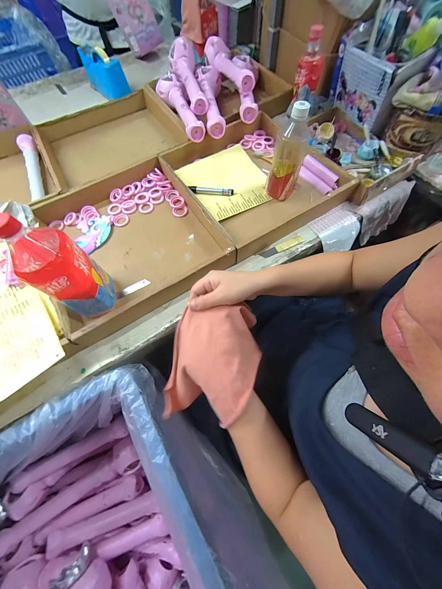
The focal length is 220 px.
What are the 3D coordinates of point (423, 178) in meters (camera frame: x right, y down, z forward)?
(0.534, -0.306, 0.568)

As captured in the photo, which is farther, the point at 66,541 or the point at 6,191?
the point at 6,191

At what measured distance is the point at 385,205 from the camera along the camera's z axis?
55.2 centimetres

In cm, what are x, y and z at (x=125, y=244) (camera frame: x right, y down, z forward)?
(-22.9, -12.0, 51.4)

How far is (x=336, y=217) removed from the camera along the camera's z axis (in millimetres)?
523

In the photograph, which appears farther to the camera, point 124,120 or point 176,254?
point 124,120

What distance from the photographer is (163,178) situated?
58.6 cm

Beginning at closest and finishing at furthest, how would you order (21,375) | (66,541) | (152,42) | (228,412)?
(228,412) < (21,375) < (66,541) < (152,42)

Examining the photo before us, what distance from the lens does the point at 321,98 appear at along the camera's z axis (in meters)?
0.64

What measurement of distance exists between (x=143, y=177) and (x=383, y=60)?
61.6cm

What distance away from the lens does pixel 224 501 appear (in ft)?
1.24

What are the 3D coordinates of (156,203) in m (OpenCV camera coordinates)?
(-0.170, -0.238, 0.563)

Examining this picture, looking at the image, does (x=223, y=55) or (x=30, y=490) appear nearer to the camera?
(x=30, y=490)

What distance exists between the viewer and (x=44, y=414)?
34.4cm

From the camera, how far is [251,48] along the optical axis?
883 mm

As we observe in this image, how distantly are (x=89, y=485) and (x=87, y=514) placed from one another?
5.3 centimetres

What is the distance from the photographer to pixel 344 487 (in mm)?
170

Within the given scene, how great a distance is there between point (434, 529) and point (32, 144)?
1034mm

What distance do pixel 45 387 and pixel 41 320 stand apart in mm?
120

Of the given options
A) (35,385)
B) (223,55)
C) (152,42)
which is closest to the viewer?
(35,385)

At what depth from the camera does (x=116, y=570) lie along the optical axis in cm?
48.8

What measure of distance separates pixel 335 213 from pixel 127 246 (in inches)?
20.17

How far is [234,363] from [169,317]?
184mm
